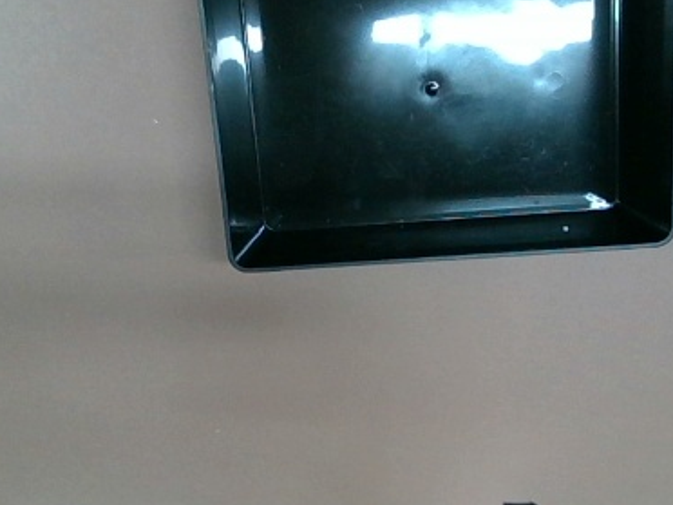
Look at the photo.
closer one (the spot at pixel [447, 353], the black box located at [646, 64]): black box located at [646, 64]
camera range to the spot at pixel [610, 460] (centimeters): 63
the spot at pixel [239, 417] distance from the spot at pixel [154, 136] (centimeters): 27
